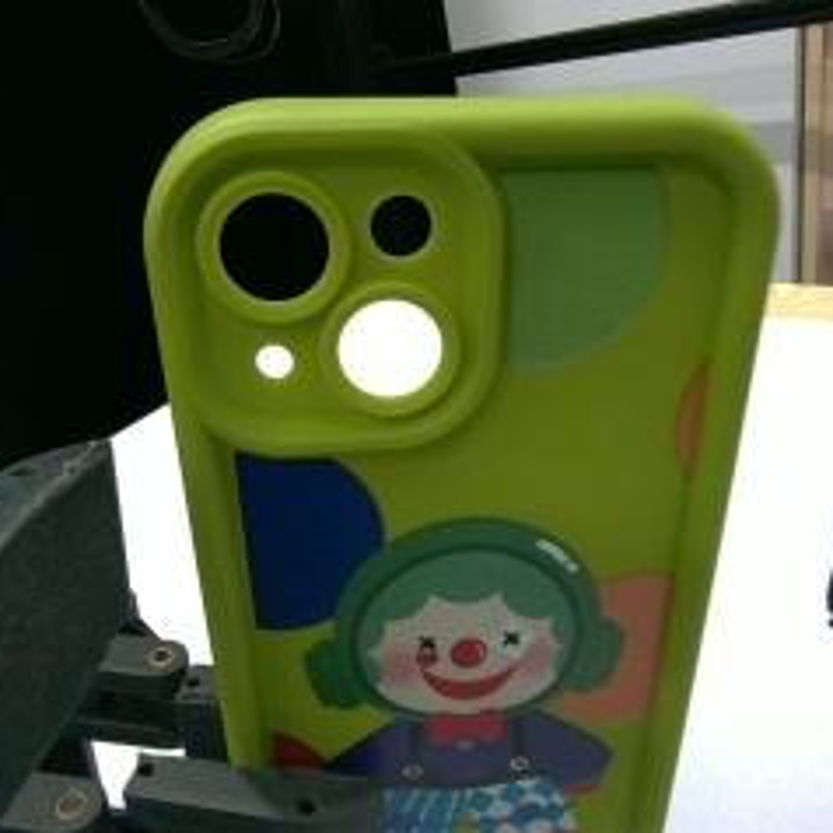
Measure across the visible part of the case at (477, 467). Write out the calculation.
Real size ~ 6.3 cm
Edges: (183, 467), (733, 467)
Size in the image = 733 - 183 = 550 px
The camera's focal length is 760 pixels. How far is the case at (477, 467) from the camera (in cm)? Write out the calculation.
Distance from the camera = focal length * real size / size in the image = 760 * 6.3 / 550 = 8.7 cm
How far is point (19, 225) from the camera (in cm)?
124.5
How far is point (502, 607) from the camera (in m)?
0.095
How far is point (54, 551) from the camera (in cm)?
8.6
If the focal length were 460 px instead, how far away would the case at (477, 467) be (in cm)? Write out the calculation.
Distance from the camera = focal length * real size / size in the image = 460 * 6.3 / 550 = 5.3 cm
